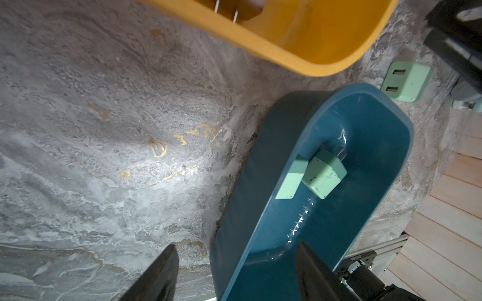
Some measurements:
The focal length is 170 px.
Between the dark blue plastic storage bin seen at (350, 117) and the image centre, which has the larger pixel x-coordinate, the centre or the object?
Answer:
The object
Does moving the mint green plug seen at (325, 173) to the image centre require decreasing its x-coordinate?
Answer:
Yes
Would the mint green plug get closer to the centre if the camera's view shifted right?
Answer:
Yes
